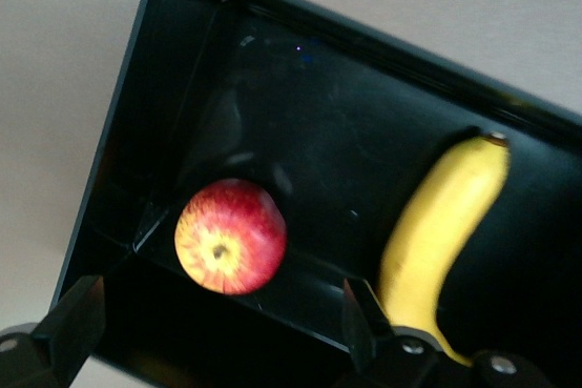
**Is the apple skinnier than 3cm?**
No.

**To get to the apple in this view, which way must the banana slide, left or right?**
left

